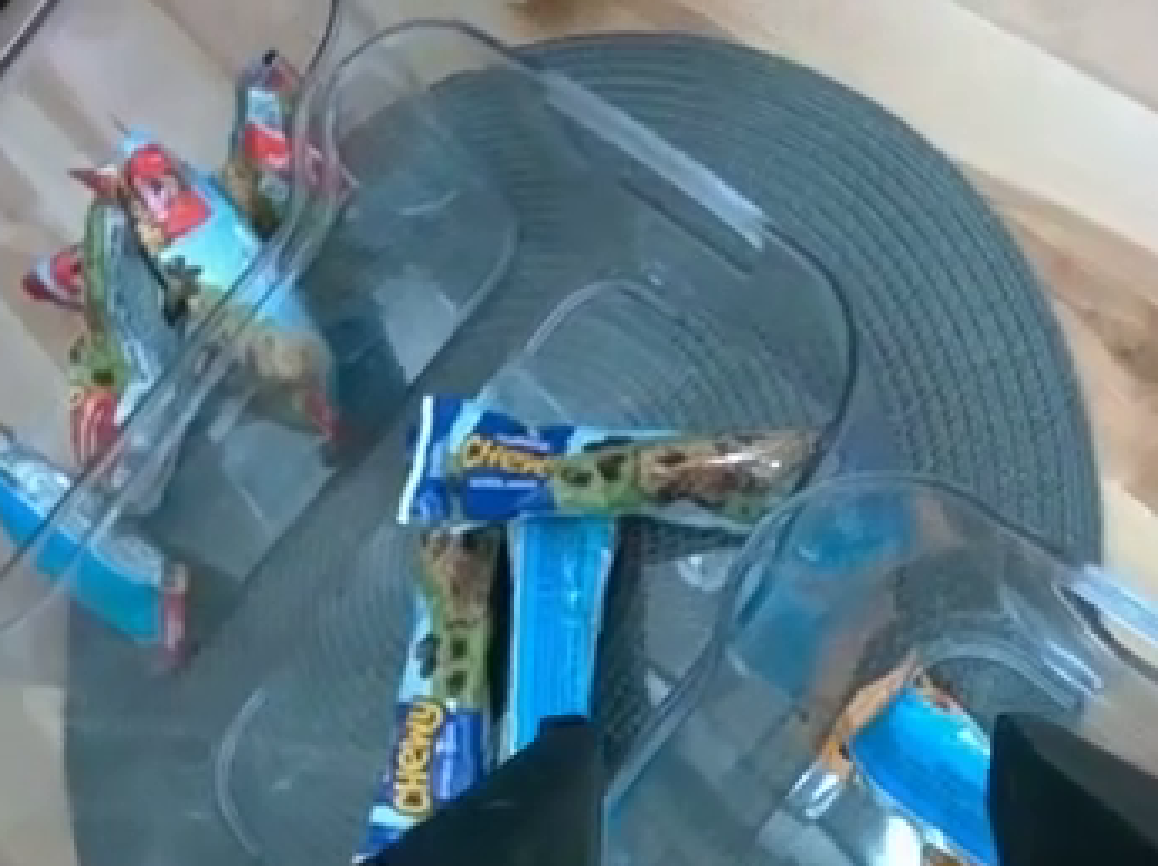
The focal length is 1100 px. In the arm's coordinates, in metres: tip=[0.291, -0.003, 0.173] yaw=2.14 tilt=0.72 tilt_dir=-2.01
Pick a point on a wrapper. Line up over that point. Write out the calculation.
Wrapper: at (501, 471)
Going straight down, the gripper lands at: (1069, 814)
Gap right in the picture ≈ -0.139 m
Gap up in the picture ≈ 0.093 m
Picture right, in the arm's axes = (cos(yaw), sin(yaw)) = (cos(2.14), sin(2.14)) = (-0.539, 0.842)
Picture up, in the arm's axes = (-sin(yaw), cos(yaw)) = (-0.842, -0.539)
Move = gap right × picture right + gap up × picture up = -0.139 × (-0.539, 0.842) + 0.093 × (-0.842, -0.539) = (-0.003, -0.167) m
Goal = tip + move = (0.291, -0.003) + (-0.003, -0.167) = (0.288, -0.170) m
Length of the move = √((-0.003)² + (-0.167)²) = 0.167 m
Lined up before moving (within 0.02 m)? 0.167 ≥ 0.02, so no
